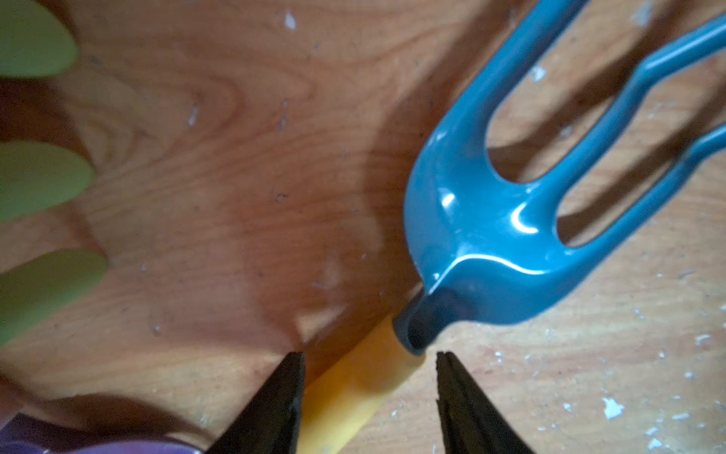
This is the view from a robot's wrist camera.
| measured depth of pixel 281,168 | 7.3 cm |
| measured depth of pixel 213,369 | 10.1 cm |
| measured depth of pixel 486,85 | 6.6 cm |
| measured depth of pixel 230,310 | 9.0 cm |
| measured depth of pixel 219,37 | 6.0 cm |
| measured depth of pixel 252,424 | 6.2 cm |
